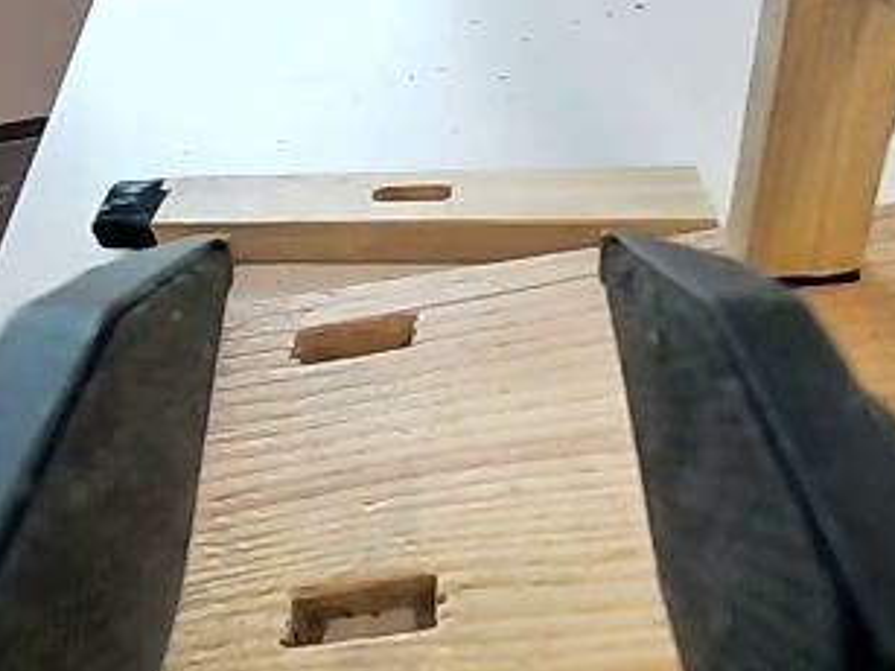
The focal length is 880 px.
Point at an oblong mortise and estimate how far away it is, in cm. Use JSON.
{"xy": [389, 331], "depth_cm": 27.7}
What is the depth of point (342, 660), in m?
0.198
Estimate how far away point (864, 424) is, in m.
0.064
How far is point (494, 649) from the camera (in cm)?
19.5
